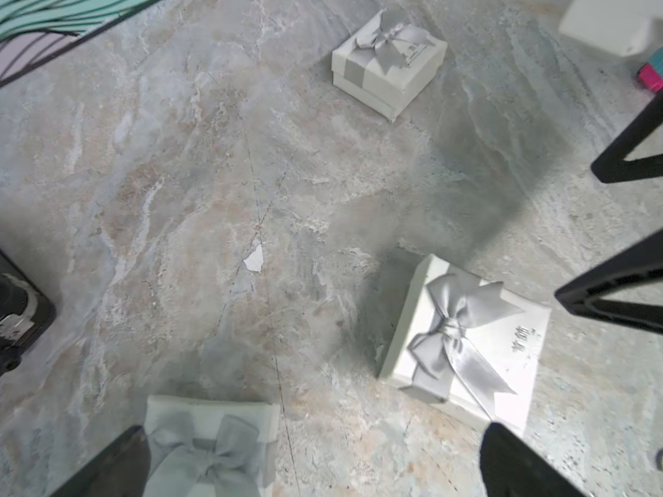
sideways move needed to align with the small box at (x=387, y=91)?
62 mm to the right
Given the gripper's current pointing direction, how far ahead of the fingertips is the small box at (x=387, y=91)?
roughly 255 mm
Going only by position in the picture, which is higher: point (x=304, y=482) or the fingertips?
the fingertips
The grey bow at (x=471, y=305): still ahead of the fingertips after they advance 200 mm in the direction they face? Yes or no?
no
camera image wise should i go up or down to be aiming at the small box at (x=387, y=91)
up
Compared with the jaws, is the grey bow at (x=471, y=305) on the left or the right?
right
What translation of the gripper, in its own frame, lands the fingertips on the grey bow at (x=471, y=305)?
89 mm to the right, 31 mm down, 96 mm forward
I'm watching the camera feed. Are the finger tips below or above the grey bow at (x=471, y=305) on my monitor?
below
